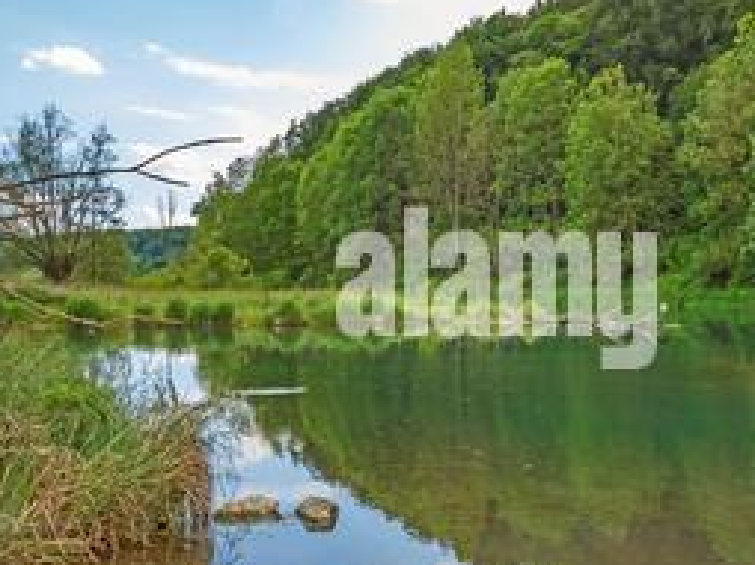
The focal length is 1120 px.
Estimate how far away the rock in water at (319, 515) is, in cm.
882.8
